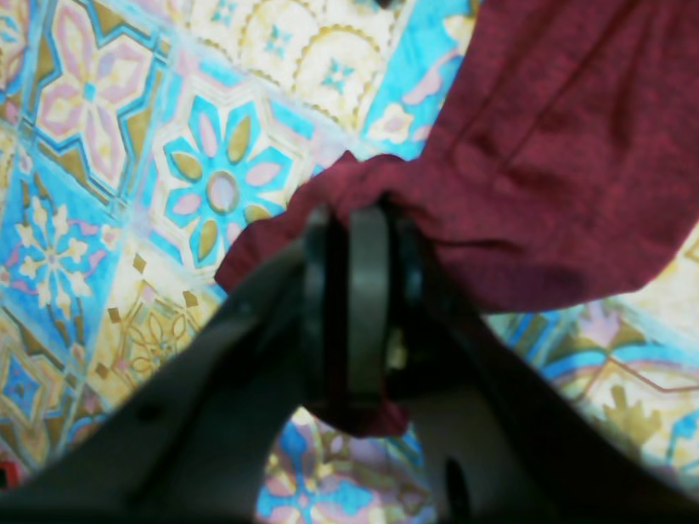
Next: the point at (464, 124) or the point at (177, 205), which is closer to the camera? The point at (464, 124).
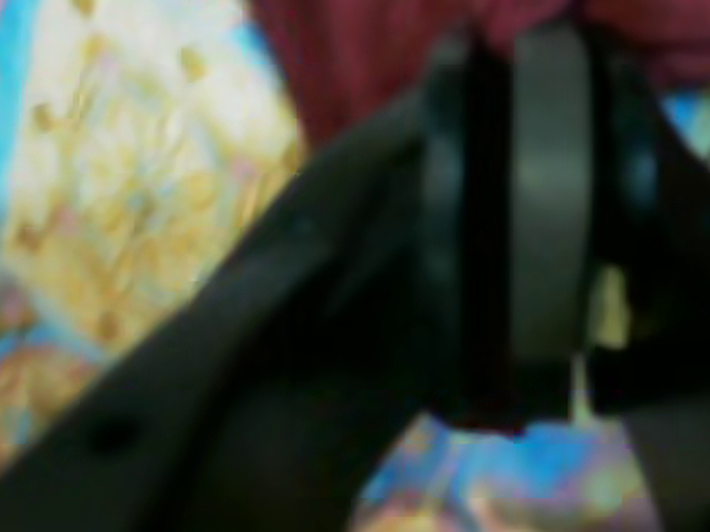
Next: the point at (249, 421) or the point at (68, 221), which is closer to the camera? The point at (249, 421).
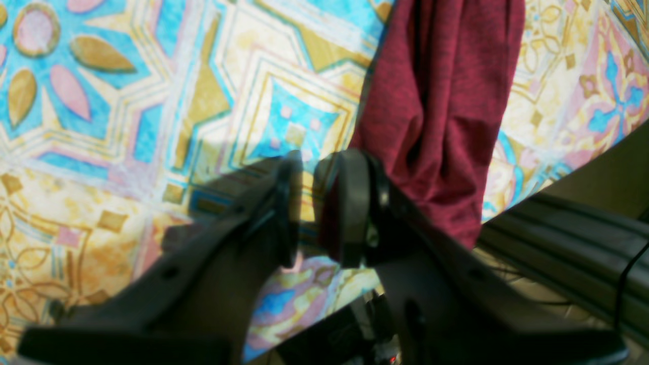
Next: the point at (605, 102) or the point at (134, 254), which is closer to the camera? The point at (134, 254).
